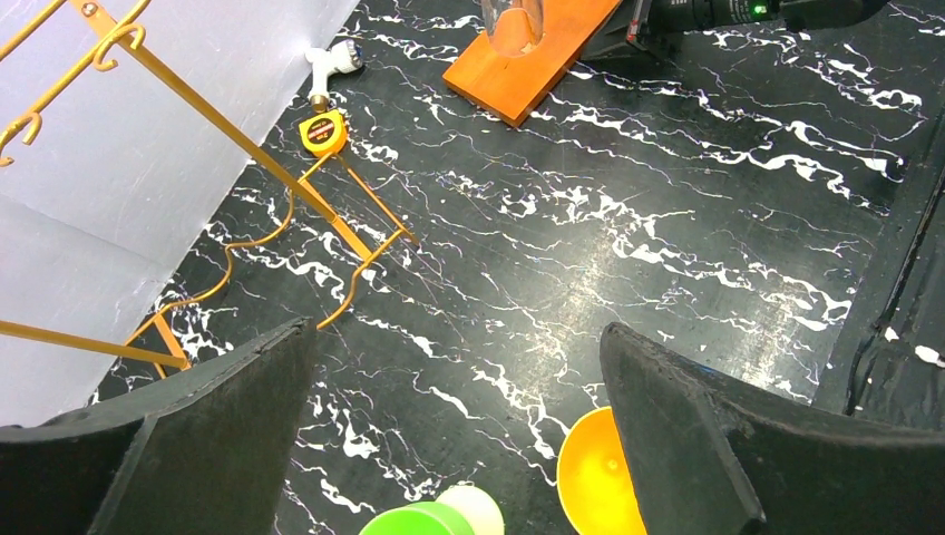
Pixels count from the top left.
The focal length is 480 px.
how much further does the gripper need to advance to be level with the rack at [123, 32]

Approx. 190 mm.

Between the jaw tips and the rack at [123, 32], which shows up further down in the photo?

The jaw tips are further down in the photo.

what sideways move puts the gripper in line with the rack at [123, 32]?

188 mm to the left, more or less.

